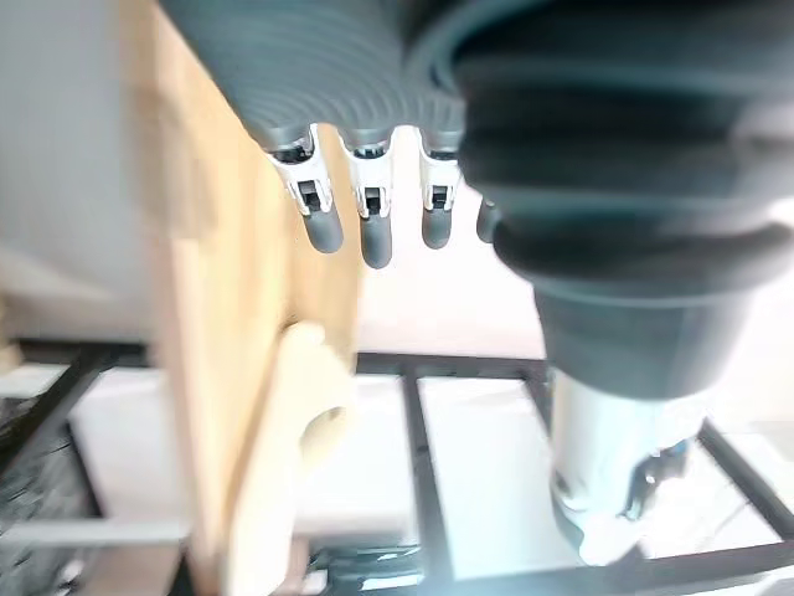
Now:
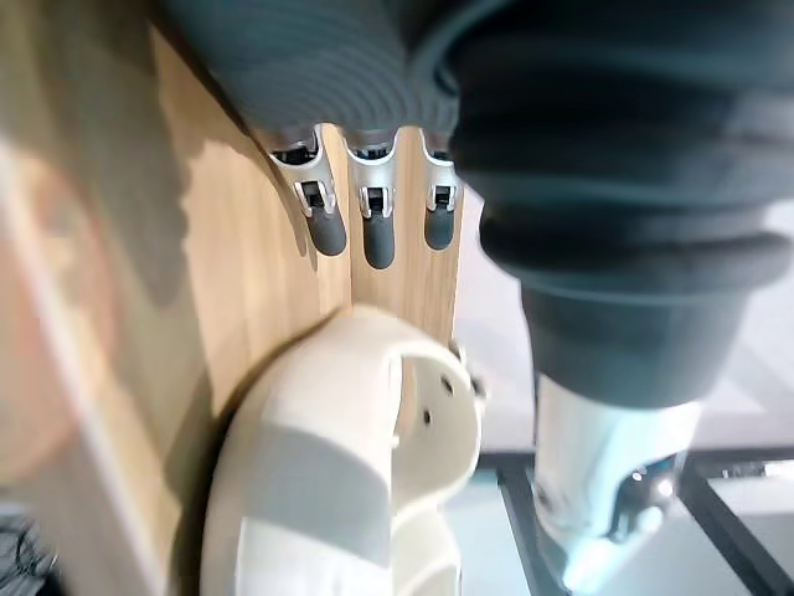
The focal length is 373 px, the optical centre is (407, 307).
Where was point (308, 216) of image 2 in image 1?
on the gripper
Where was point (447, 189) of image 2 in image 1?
on the gripper
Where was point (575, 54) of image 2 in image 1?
on the gripper
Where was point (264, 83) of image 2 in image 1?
on the gripper
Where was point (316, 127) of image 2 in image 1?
on the gripper
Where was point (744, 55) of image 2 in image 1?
on the gripper
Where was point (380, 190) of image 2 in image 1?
on the gripper
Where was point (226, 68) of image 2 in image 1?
on the gripper
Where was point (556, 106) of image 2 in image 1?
on the gripper
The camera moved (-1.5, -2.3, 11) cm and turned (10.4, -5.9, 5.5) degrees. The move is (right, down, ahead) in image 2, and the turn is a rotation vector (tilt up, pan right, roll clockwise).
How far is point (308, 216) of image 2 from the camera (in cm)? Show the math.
Same point in image 1: it moves with the camera, so can't triangulate
Depth ≈ 12.1 cm
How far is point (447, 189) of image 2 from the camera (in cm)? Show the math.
Same point in image 1: it moves with the camera, so can't triangulate
Depth ≈ 13.1 cm
